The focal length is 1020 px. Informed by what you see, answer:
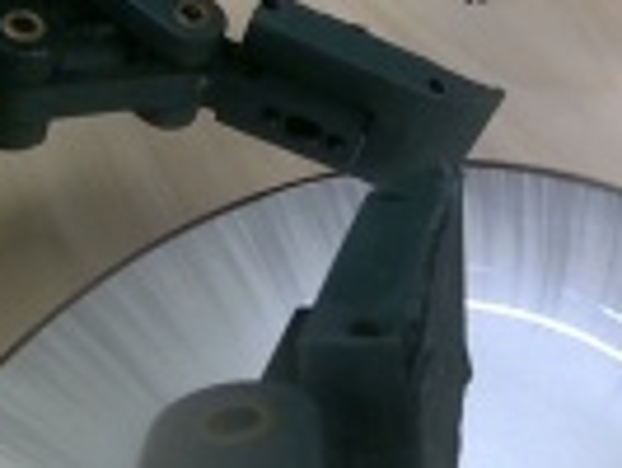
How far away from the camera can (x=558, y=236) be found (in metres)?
0.18

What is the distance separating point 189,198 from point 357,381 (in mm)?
206

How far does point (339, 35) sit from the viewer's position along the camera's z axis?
0.16 metres

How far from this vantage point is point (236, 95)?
0.16 m

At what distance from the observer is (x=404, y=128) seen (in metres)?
0.16

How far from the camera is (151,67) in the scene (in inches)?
6.05

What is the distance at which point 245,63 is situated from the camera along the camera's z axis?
16.0cm

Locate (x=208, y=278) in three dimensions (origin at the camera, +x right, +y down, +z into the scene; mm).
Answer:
(-18, 8, 195)

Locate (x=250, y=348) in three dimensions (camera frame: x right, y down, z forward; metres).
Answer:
(-0.010, 0.021, 0.197)

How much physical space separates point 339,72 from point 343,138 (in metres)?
0.01

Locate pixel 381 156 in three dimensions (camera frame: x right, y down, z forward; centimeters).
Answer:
(1.2, -1.3, 16.6)

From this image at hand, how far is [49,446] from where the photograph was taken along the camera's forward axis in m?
0.20

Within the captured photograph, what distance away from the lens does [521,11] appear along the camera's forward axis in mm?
271

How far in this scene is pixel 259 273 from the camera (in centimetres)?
19.4
